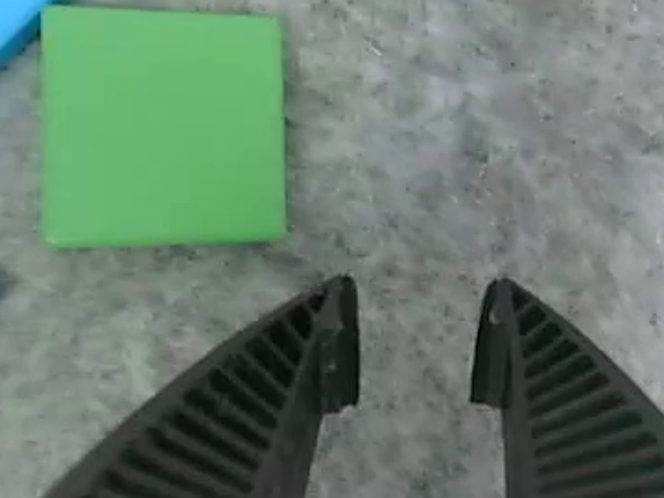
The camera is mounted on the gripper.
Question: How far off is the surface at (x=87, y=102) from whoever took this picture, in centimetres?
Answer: Approximately 12.7 centimetres.

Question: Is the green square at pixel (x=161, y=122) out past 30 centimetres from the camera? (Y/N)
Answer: N

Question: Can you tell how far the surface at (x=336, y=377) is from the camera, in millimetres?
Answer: About 115 millimetres.

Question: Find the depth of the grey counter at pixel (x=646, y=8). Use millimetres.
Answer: 157 millimetres from the camera.

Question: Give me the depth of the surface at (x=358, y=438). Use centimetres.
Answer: The depth is 14.3 centimetres.

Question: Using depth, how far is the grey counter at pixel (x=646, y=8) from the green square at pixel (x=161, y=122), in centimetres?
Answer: It comes to 9.6 centimetres.

